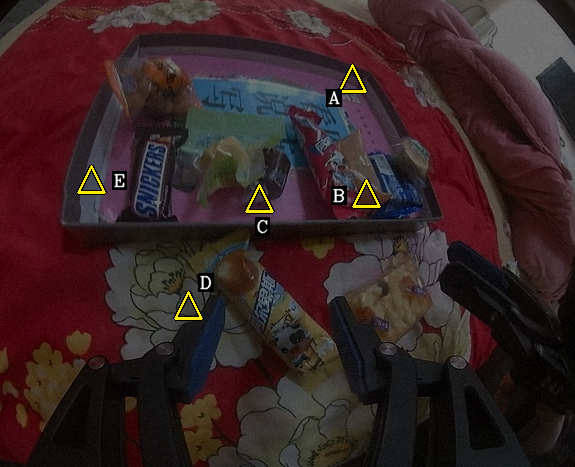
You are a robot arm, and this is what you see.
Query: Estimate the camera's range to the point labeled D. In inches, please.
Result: 5.2 in
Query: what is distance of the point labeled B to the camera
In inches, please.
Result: 7.0 in
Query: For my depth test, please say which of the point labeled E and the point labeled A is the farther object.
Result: the point labeled A
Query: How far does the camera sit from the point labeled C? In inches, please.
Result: 6.1 in
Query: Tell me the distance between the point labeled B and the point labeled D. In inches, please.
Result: 5.8 in
